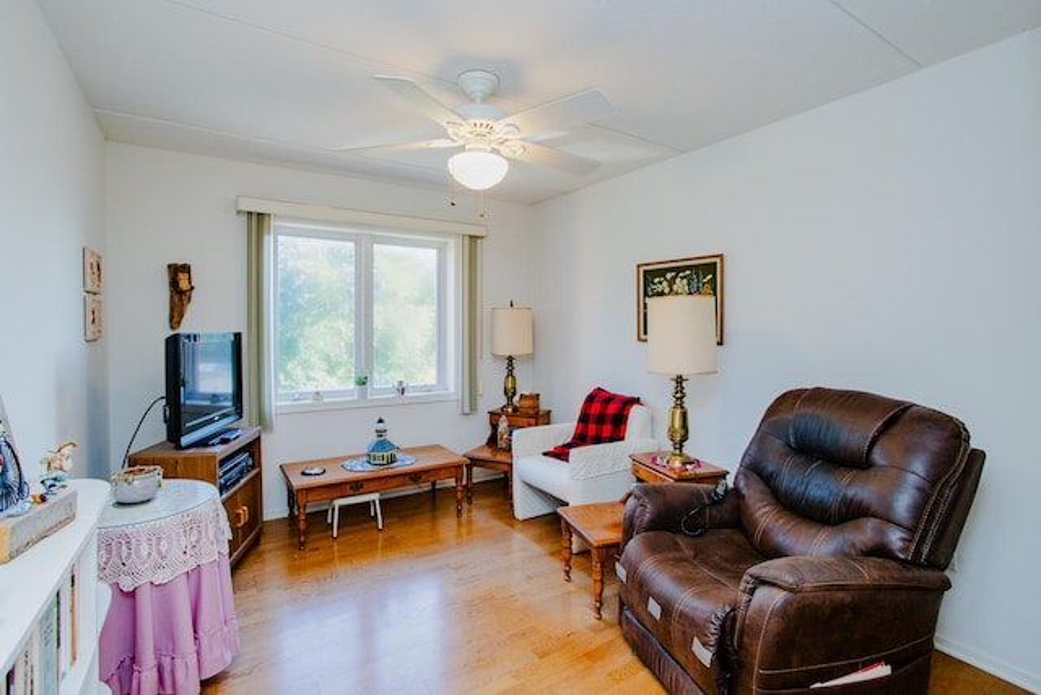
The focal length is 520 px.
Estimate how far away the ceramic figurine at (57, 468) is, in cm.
135.7
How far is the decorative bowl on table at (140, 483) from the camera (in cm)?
196.0
